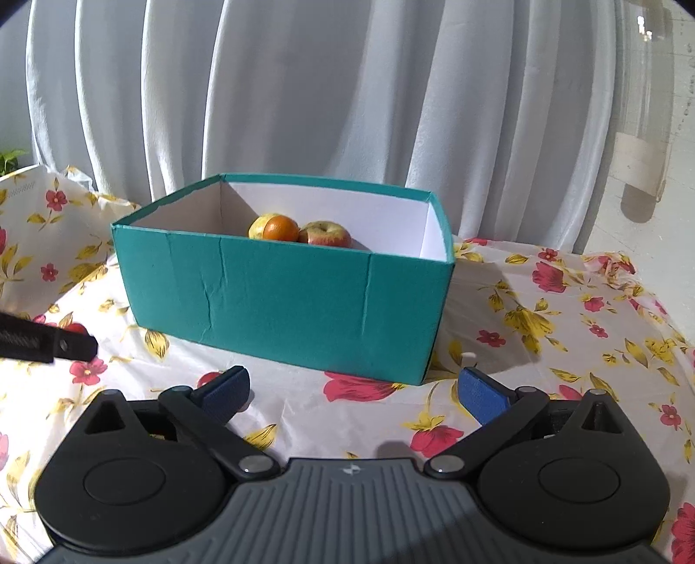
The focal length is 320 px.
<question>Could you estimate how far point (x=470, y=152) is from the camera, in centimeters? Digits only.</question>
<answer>47.1</answer>
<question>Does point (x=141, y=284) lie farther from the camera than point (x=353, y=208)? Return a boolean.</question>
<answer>false</answer>
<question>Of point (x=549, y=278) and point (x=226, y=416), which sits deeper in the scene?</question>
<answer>point (x=549, y=278)</answer>
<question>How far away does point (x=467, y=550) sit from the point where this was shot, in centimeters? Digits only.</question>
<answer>3.4</answer>
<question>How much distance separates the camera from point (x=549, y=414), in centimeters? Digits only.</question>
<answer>7.4</answer>
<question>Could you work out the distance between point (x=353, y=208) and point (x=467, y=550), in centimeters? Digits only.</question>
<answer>38.3</answer>
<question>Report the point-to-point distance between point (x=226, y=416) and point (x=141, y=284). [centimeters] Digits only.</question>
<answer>20.7</answer>
